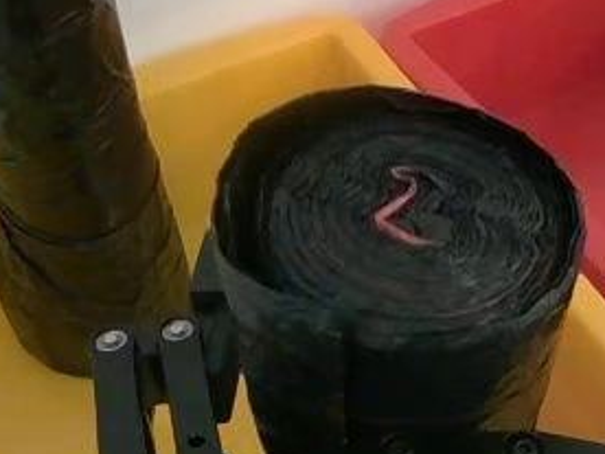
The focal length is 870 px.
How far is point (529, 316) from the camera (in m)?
0.113
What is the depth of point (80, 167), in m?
0.217
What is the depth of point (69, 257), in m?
0.237
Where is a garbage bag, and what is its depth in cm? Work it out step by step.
Pixel: (397, 233)
Opposite edges: (223, 283), (582, 241)
Size in pixels = sqrt((582 - 223)**2 + (283 - 241)**2) = 361 px
True size ~ 5.1 cm
Depth = focal length * true size / size in pixels = 870 * 5.1 / 361 = 12.3 cm
